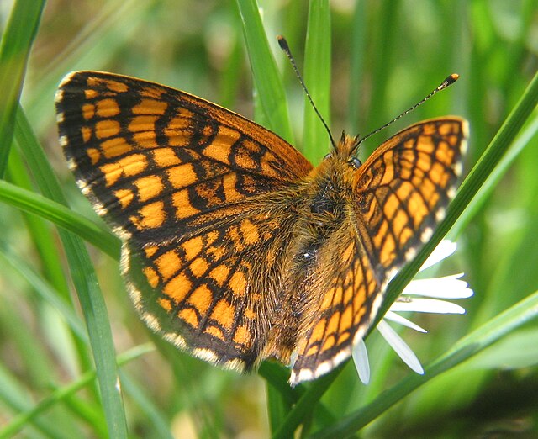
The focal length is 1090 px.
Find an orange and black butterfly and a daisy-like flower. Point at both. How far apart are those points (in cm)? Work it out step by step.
Orange and black butterfly: at (251, 219), depth ≈ 9.0 cm
Daisy-like flower: at (418, 304), depth ≈ 8.3 cm
Offset in the image plane ≈ 1.4 cm
Depth offset = 9.0 − 8.3 = 0.7 cm
Straight-line distance = √(offset in the image plane² + depth offset²) = √(1.4² + 0.7²) = 1.6 cm
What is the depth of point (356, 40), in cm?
10.5
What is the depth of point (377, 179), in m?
0.08
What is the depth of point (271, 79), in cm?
8.5
